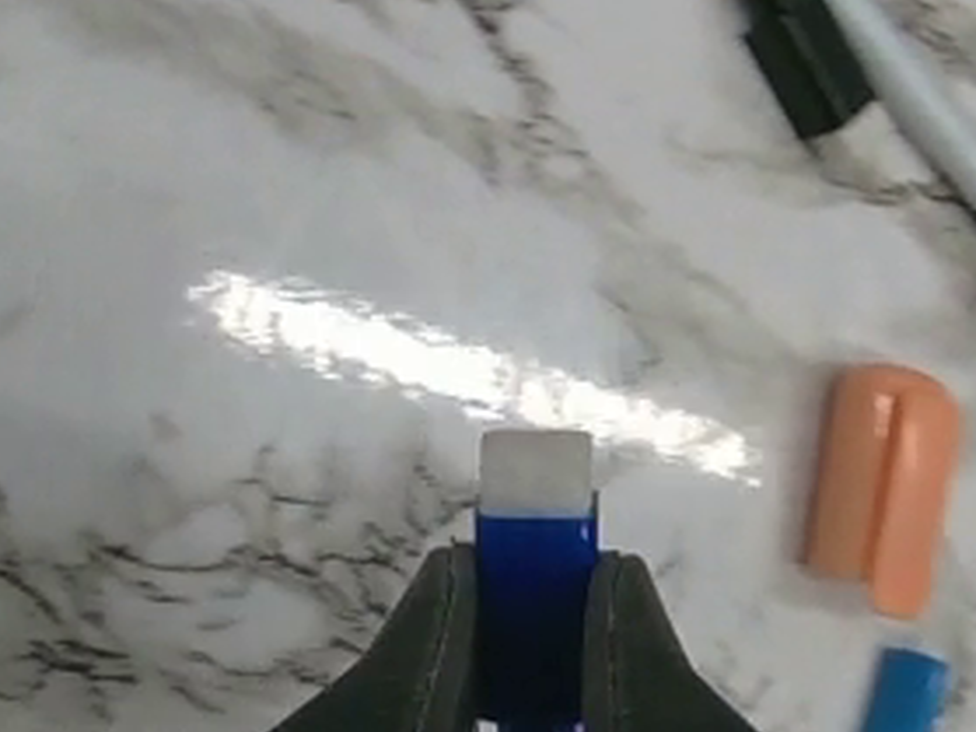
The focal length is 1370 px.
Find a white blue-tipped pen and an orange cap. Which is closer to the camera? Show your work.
White blue-tipped pen: at (536, 474), depth ≈ 13.8 cm
Orange cap: at (893, 422), depth ≈ 24.5 cm
Depths: 13.8 < 24.5
Closer: white blue-tipped pen
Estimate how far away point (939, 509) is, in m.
0.249
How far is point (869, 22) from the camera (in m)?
0.251
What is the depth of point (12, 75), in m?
0.180
